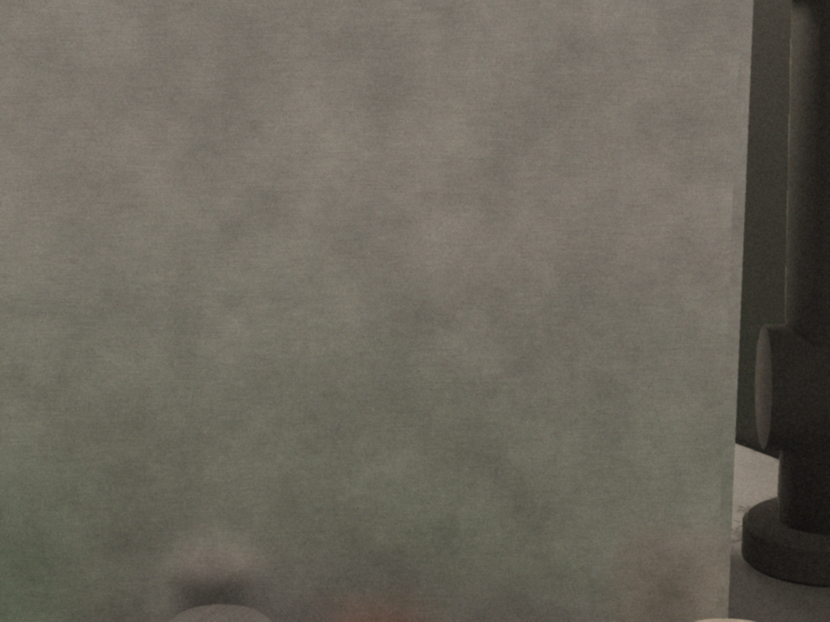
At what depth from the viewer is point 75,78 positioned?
1.380 meters

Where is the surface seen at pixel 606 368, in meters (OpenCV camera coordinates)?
(0.120, 0.036, 1.464)

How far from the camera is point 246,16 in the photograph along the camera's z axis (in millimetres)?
1383

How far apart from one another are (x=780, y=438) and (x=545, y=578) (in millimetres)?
385

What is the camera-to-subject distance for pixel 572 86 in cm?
141.7

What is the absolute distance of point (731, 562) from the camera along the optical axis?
6.148 feet

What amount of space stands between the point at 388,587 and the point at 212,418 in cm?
15.9

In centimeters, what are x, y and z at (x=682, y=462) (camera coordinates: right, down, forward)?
(16.9, 9.6, 148.6)

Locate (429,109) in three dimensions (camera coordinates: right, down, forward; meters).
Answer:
(0.009, -0.121, 1.410)

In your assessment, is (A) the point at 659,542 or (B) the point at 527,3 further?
(A) the point at 659,542

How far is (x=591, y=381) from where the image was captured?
1.465 metres

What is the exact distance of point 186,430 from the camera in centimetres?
144.2

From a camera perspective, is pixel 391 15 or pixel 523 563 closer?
pixel 391 15

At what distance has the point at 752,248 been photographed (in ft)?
7.013

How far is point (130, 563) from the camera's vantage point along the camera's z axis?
4.785ft

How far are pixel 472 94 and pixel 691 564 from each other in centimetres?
33.9

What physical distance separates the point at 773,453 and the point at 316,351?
819 mm

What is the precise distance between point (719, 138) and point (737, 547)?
563 millimetres

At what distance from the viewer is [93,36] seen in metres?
1.375

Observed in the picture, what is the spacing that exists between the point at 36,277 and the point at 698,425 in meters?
0.424
